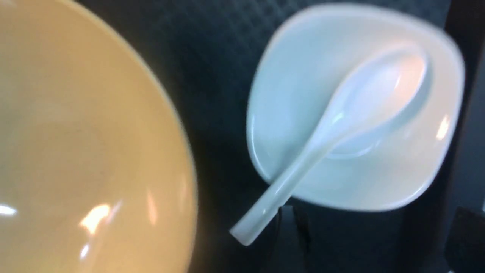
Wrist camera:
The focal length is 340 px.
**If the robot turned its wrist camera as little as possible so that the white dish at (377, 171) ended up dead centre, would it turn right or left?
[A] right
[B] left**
[A] right

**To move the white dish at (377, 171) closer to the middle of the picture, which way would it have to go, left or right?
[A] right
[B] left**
[B] left

